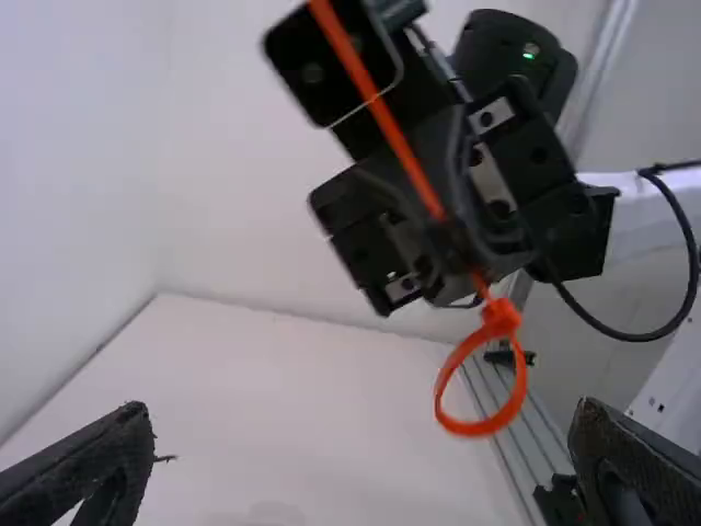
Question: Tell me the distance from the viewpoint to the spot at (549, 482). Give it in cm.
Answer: 60.7 cm.

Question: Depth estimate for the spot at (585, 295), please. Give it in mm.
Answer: 990 mm.

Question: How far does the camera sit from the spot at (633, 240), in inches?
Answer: 11.2 in.

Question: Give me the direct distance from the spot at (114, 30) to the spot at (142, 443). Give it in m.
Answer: 0.724 m.

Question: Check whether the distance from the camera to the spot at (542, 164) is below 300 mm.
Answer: Yep.

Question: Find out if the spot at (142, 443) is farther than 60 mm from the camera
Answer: Yep.

